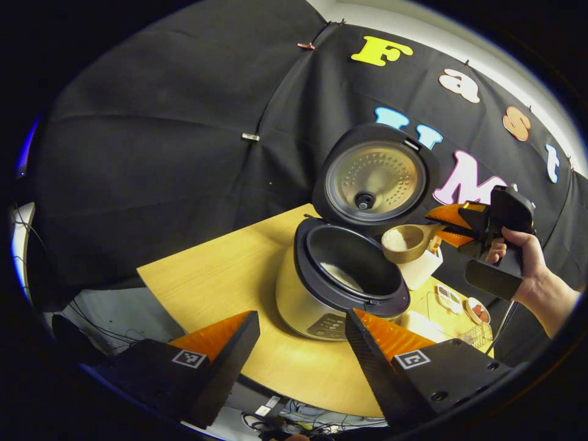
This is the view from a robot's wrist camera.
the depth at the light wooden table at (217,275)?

Looks like 35.7 centimeters.

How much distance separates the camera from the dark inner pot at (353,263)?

About 42.7 centimeters from the camera.

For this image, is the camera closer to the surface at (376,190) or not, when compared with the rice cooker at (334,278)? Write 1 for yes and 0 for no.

0

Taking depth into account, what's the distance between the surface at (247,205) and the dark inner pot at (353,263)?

About 74.9 centimeters, straight-line.

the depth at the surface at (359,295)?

About 24.0 centimeters from the camera.

